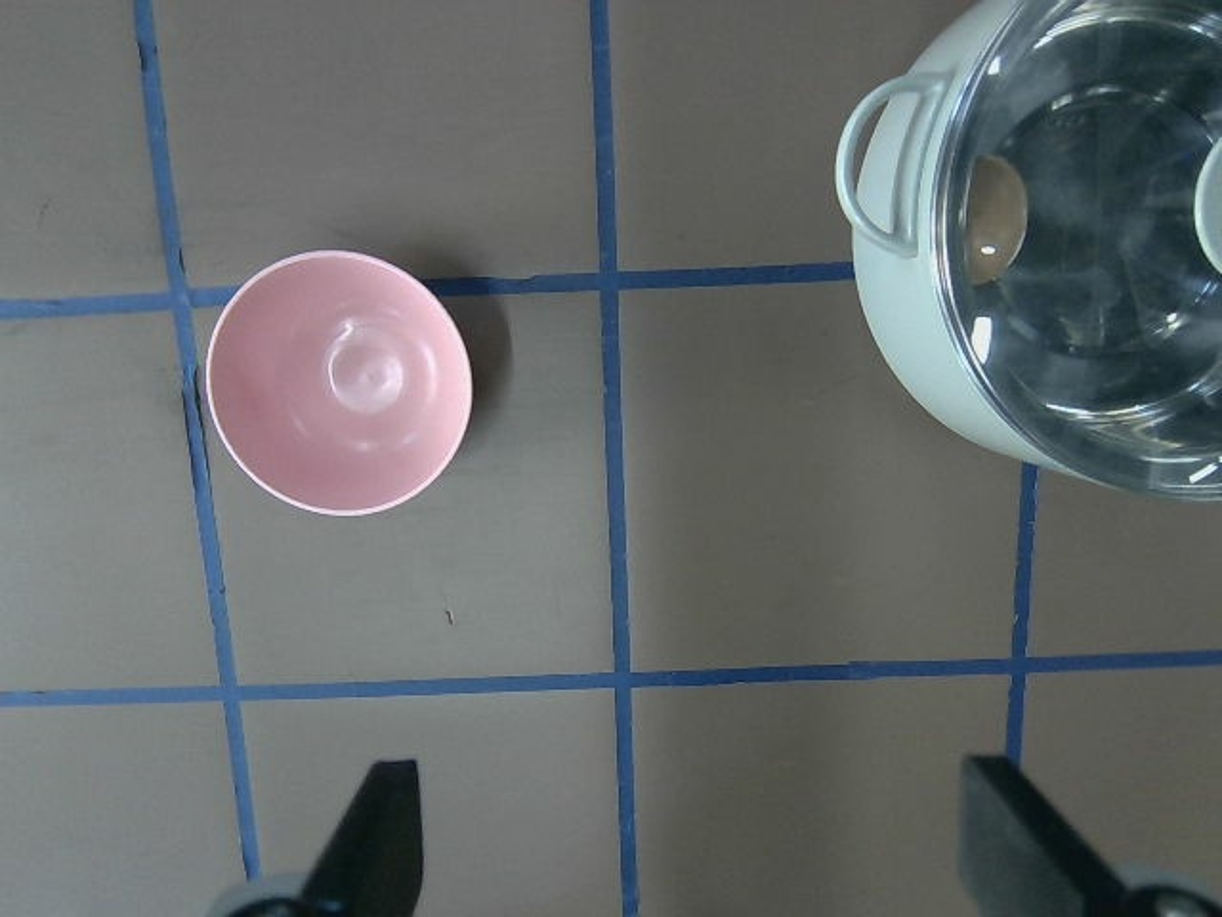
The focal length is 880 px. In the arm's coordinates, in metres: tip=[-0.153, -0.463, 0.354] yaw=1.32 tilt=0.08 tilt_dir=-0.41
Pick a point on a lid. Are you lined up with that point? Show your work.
Lid: pixel (1079, 163)
Where the gripper would land: (645, 448)
Error right in the picture ≈ 0.221 m
Error up in the picture ≈ 0.150 m
Picture right, in the arm's axes = (cos(yaw), sin(yaw)) = (cos(1.32), sin(1.32)) = (0.248, 0.969)
Picture up, in the arm's axes = (-sin(yaw), cos(yaw)) = (-0.969, 0.248)
Move = error right * picture right + error up * picture up = 0.221 * (0.248, 0.969) + 0.150 * (-0.969, 0.248) = (-0.091, 0.251) m
Target = tip + move = (-0.153, -0.463) + (-0.091, 0.251) = (-0.244, -0.212) m
Length of the move = sqrt((-0.091)^2 + 0.251^2) = 0.267 m
Lined up (within 0.02 m)? 0.267 >= 0.02, so no
